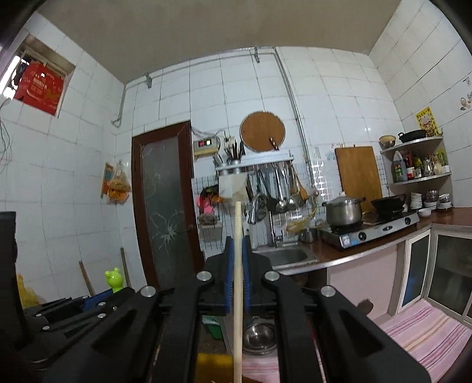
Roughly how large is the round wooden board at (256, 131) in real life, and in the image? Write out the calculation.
True size ≈ 37.7 cm
Edge pixels: (239, 134), (285, 127)
Size in the image = √((285 − 239)² + (134 − 127)²) = 47 px
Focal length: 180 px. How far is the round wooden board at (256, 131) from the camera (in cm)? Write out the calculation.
Depth = focal length × true size ÷ size in the image = 180 × 37.7 ÷ 47 = 144.4 cm
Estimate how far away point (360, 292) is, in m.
0.764
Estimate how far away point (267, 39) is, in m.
1.329
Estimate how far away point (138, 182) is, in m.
1.524
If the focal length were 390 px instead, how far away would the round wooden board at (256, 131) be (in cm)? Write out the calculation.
Depth = focal length × true size ÷ size in the image = 390 × 37.7 ÷ 47 = 312.8 cm
